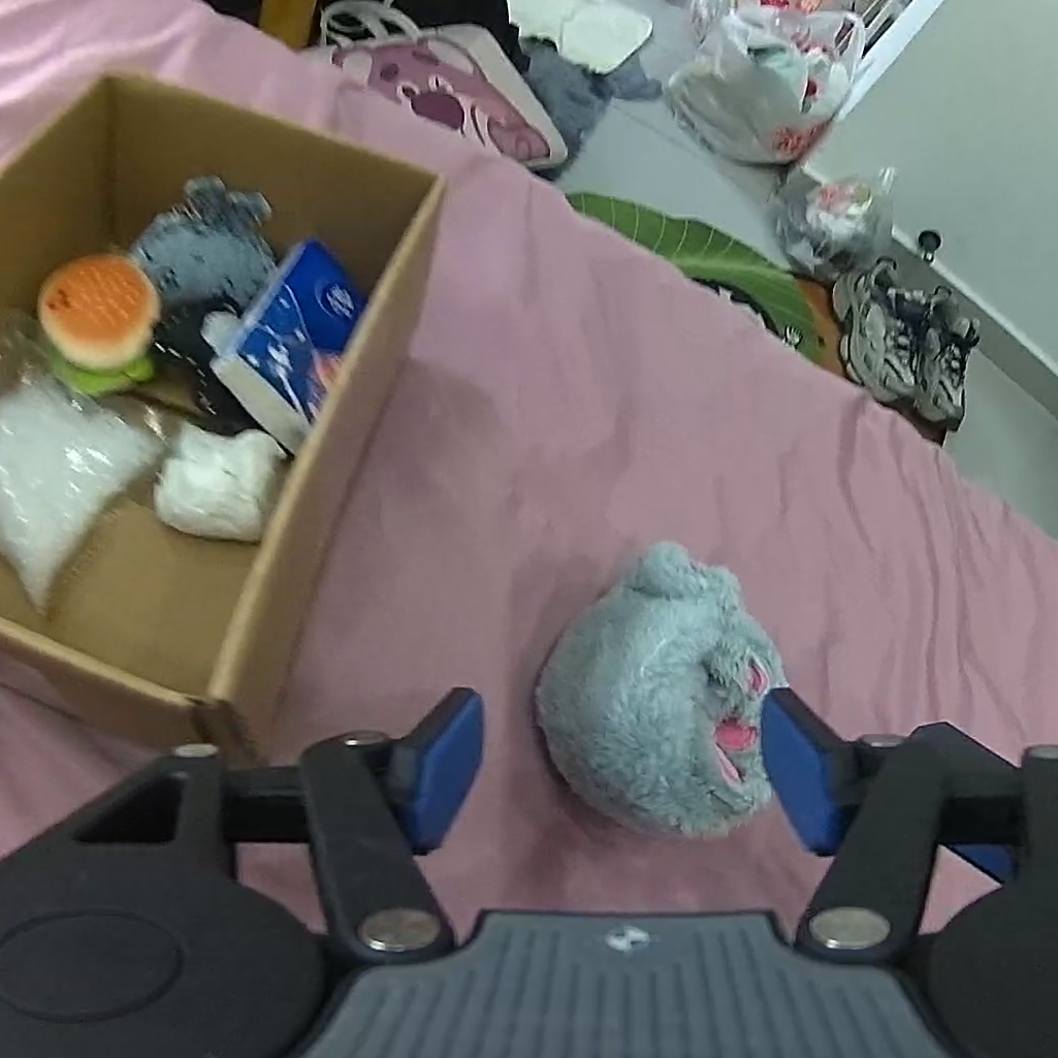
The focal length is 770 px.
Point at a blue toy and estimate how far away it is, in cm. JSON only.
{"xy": [652, 687], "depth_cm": 22.4}
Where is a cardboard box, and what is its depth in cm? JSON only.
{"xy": [165, 636], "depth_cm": 21.2}
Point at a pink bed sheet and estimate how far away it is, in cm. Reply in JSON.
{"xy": [578, 408], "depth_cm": 32.0}
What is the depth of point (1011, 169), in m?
1.005
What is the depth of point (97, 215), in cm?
23.3
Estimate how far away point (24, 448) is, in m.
0.187
